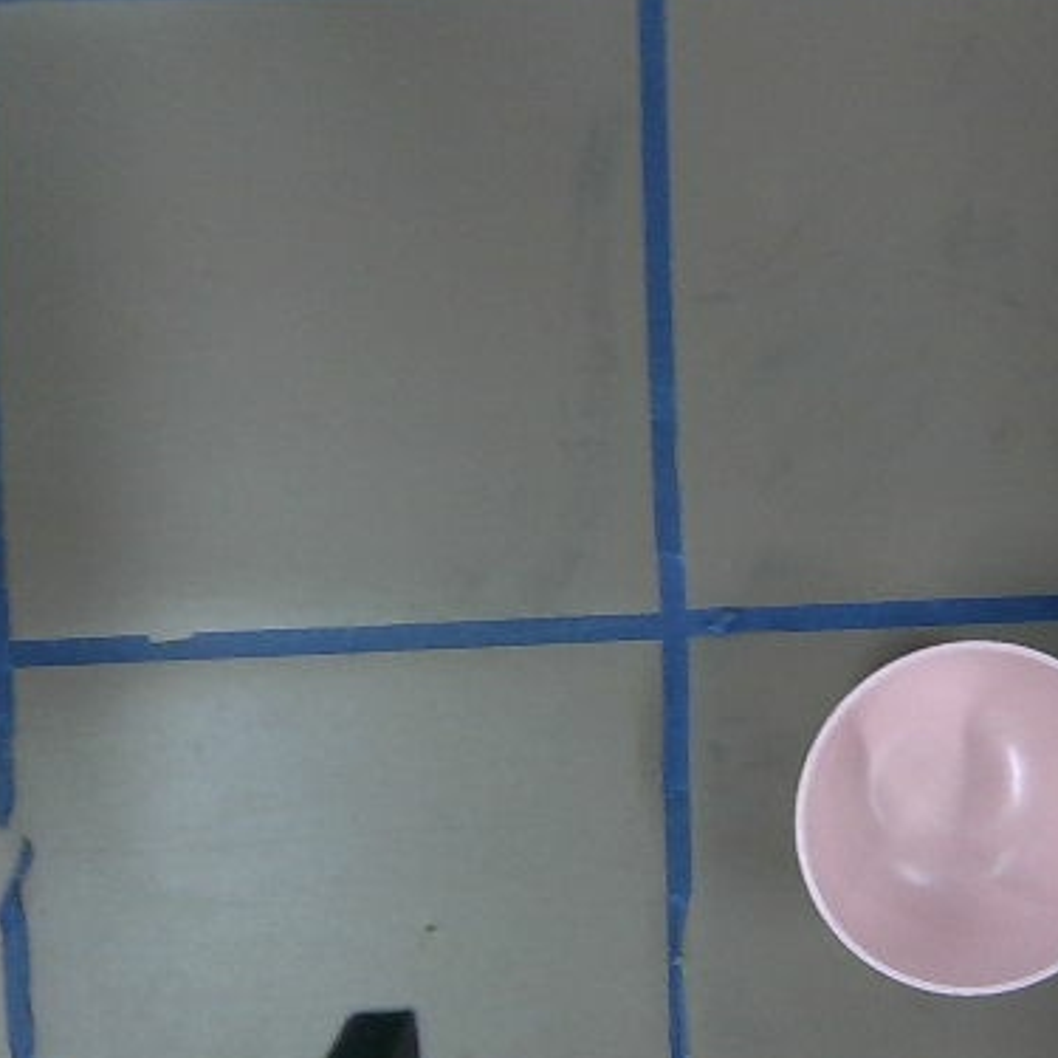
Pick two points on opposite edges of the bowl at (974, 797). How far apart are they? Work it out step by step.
Physical size ≈ 12.5 cm
Edge pixels: (973, 641), (973, 994)
Size in pixels = 994 - 641 = 353 px
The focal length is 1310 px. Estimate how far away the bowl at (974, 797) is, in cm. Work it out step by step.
Distance = focal length · physical size / size in pixels = 1310 · 12.5 / 353 = 46.4 cm
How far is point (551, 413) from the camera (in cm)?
47.9
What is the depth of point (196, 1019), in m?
0.485
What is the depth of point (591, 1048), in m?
0.493
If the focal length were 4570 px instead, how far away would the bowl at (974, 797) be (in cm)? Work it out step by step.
Distance = focal length · physical size / size in pixels = 4570 · 12.5 / 353 = 161.8 cm
